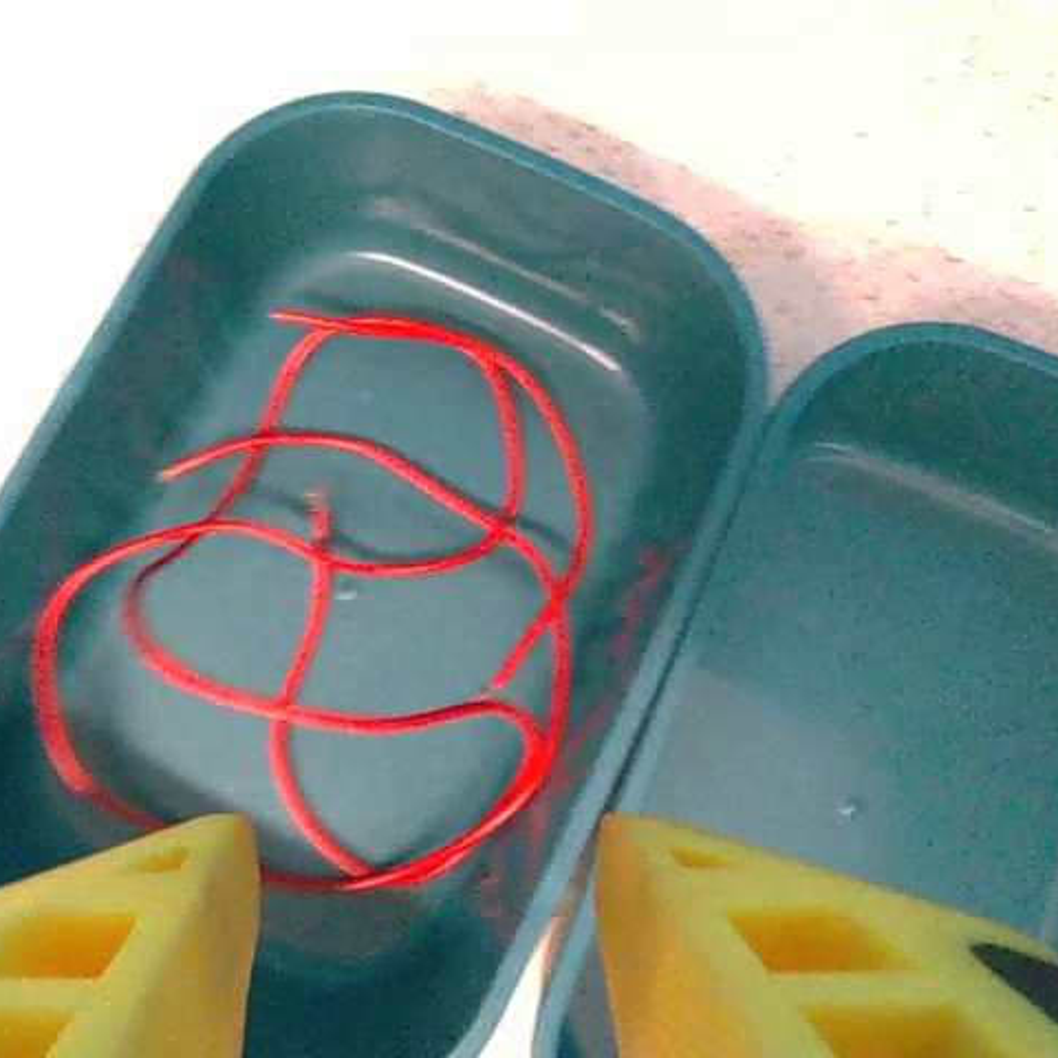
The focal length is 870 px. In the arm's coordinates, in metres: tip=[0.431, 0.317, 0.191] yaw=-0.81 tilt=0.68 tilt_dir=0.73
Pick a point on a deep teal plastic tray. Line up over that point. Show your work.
Deep teal plastic tray: at (349, 203)
Where the gripper would land: (410, 776)
Error right in the image: about -0.018 m
Error up in the image: about 0.170 m
Image right, in the arm's axes = (cos(yaw), sin(yaw)) = (cos(-0.81), sin(-0.81)) = (0.689, -0.724)
Image up, in the arm's axes = (-sin(yaw), cos(yaw)) = (0.724, 0.689)
Move = error right * image right + error up * image up = -0.018 * (0.689, -0.724) + 0.170 * (0.724, 0.689) = (0.111, 0.130) m
Goal = tip + move = (0.431, 0.317) + (0.111, 0.130) = (0.542, 0.447) m
Distance to move = sqrt(0.111^2 + 0.130^2) = 0.171 m
Lined up already (within 0.02 m)? 0.171 >= 0.02, so no
